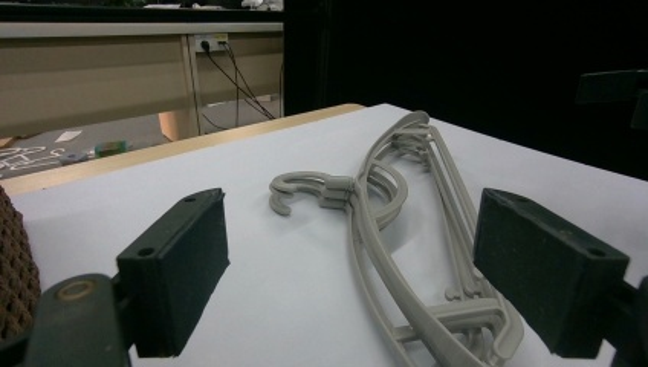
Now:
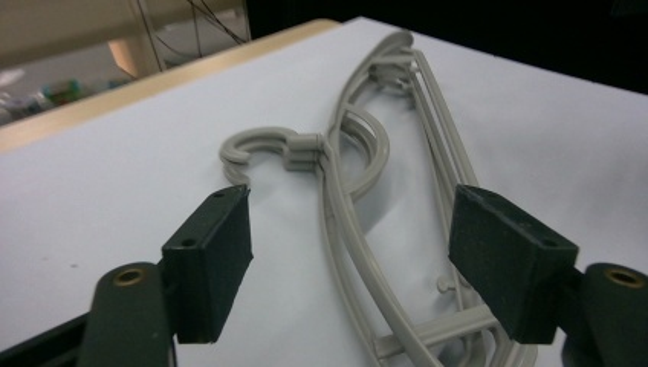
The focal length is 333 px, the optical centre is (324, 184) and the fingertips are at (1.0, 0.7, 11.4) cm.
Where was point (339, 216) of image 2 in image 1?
[366, 237]
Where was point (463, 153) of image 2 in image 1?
[471, 207]
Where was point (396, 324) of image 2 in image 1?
[414, 308]
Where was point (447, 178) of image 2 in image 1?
[456, 223]
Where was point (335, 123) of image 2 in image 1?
[364, 171]
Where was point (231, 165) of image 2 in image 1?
[279, 195]
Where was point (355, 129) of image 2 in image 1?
[379, 181]
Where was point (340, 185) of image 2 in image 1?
[368, 212]
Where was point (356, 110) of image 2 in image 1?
[382, 165]
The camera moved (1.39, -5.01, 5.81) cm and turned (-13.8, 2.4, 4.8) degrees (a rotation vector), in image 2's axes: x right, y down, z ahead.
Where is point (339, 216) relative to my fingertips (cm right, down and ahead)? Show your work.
In image 1: (366, 237)
Lens distortion: small
With the camera's turn undone = (366, 237) rotated by (13.8, -2.4, -4.8) degrees = (352, 153)
Disparity in y = 153 − 216 = -63 px
Pixels from centre = 153 − 184 = -31 px
Depth = (focal length × move down − pixels from centre × move ahead) / disparity = (333 × (-5.01) − (-31) × 5.81) / (-63) = (-1668.33 − (-180.11)) / (-63) = -1488.22 / (-63) = 23.6 cm
Right of the camera = (x − centre x) × depth / focal length = (339 − 324) × 23.6 / 333 = 1.1 cm
Down from the camera = (y − centre y) × depth / focal length = (216 − 184) × 23.6 / 333 = 2.3 cm
Offset = (right, down, depth) − fingertips = (1.1, 2.3, 23.6) − (1.0, 0.7, 11.4) = (0.1, 1.6, 12.2) cm
Is that point where the fingertips would close? no
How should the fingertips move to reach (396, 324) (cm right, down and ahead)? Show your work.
In image 1: (414, 308)
Lens distortion: small
With the camera's turn undone = (414, 308) rotated by (13.8, -2.4, -4.8) degrees = (401, 215)
Disparity in y = 215 − 324 = -109 px
Pixels from centre = 215 − 184 = 31 px
Depth = (focal length × move down − pixels from centre × move ahead) / disparity = (333 × (-5.01) − 31 × 5.81) / (-109) = (-1668.33 − 180.11) / (-109) = -1848.44 / (-109) = 17.0 cm
Right of the camera = (x − centre x) × depth / focal length = (396 − 324) × 17.0 / 333 = 3.7 cm
Down from the camera = (y − centre y) × depth / focal length = (324 − 184) × 17.0 / 333 = 7.1 cm
Offset = (right, down, depth) − fingertips = (3.7, 7.1, 17.0) − (1.0, 0.7, 11.4) = (2.7, 6.4, 5.6) cm
Is that point where the fingertips would close? no
